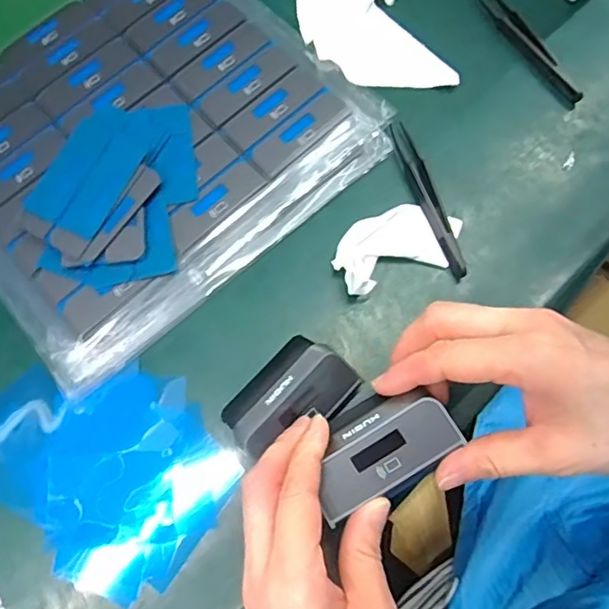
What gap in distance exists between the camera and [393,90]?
0.386 m

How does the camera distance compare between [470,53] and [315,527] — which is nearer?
[315,527]

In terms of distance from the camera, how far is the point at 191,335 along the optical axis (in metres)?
0.335

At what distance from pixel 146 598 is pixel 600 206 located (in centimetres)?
35.9

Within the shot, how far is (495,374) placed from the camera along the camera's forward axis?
24.5cm

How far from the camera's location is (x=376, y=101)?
1.238 ft

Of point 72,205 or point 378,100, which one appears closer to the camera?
point 72,205

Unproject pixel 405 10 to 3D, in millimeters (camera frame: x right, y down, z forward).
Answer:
(73, -216, 409)

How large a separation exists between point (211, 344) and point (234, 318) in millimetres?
22

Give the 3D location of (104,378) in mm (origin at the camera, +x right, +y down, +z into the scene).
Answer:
(-119, 44, 323)

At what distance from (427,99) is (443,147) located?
0.124 feet

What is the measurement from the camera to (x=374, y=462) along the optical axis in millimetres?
263

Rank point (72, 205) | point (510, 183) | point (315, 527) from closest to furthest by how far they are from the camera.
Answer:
point (315, 527) < point (72, 205) < point (510, 183)

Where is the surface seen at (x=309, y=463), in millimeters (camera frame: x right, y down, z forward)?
(2, 71, 250)

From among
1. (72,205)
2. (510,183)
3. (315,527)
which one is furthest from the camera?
(510,183)

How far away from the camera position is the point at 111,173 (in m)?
0.339

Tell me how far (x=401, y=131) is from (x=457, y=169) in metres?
0.045

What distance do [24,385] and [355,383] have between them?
0.648 feet

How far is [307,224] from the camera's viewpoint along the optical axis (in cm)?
36.7

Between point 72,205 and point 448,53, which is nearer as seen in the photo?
point 72,205

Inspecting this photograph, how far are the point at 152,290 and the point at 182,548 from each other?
0.483 feet

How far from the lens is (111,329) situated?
32.4 cm

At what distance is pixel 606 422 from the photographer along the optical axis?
0.776ft
